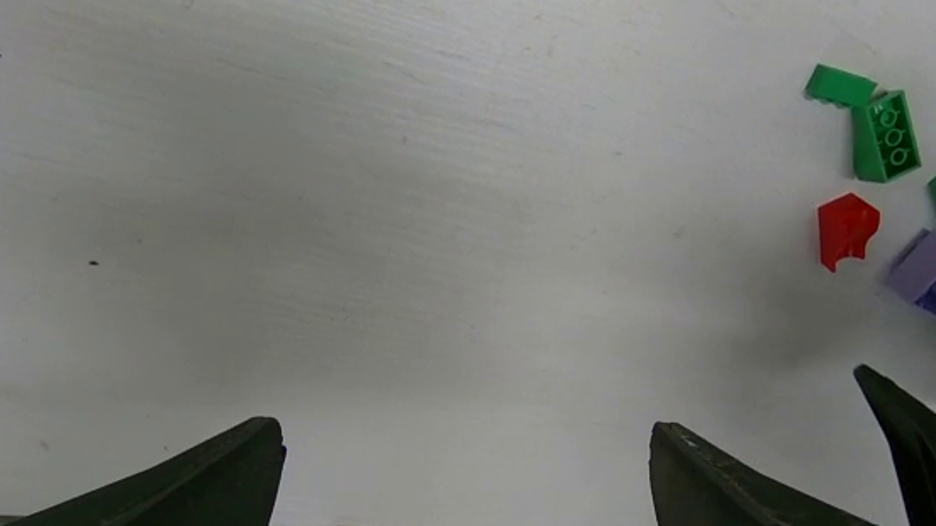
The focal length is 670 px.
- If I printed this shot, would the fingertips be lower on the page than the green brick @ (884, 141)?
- yes
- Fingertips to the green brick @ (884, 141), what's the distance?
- about 22.2 cm
